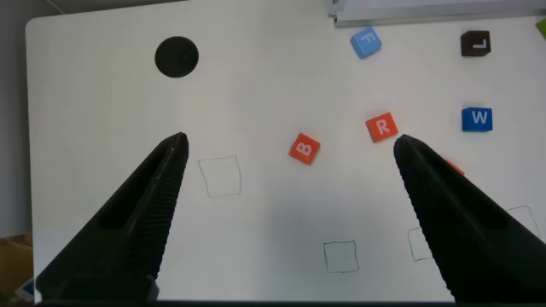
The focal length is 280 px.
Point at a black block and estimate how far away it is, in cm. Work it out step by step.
Location: (474, 38)
Opposite edges: (476, 31), (476, 56)
Size in the image = 56 - 31 = 25 px
Actual size ~ 3.3 cm
Distance = focal length * actual size / size in the image = 280 * 3.3 / 25 = 37.0 cm
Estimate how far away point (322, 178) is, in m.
0.355
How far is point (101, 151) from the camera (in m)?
0.356
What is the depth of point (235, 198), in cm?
35.1
